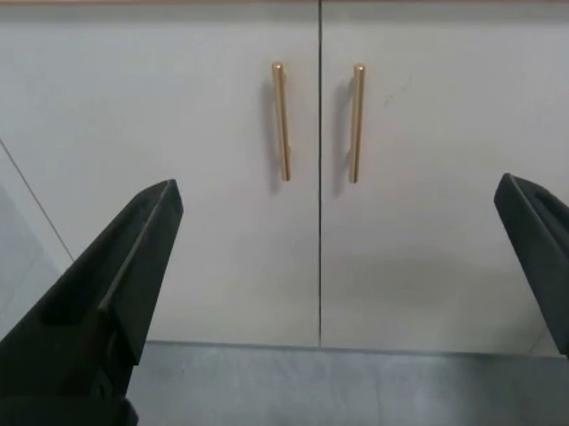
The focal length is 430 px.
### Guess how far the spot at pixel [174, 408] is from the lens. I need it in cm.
That's 86.5 cm.

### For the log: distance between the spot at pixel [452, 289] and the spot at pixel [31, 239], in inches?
roughly 25.4 in

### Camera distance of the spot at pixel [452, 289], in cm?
Around 67.9 cm.

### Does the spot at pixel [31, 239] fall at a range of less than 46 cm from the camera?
Nope

